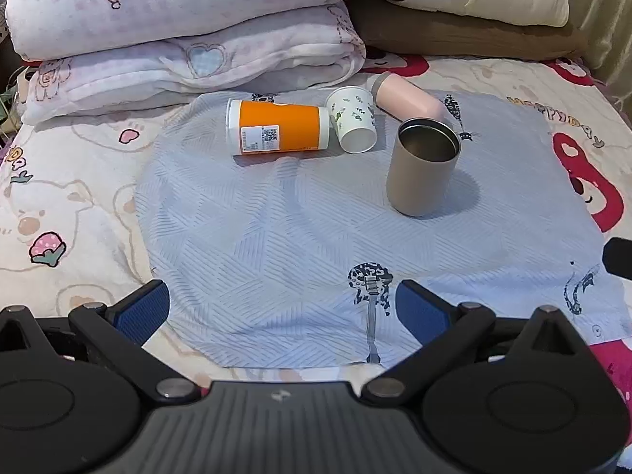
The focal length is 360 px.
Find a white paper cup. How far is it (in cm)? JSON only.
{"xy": [350, 105], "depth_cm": 48.7}
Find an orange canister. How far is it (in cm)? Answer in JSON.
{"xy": [256, 127], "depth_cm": 46.0}
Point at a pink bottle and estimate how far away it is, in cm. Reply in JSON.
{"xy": [401, 98], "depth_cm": 51.3}
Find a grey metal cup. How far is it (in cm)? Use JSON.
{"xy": [427, 146], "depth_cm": 40.1}
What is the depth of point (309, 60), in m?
0.578
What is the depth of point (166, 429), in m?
0.045
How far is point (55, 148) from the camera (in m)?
0.564
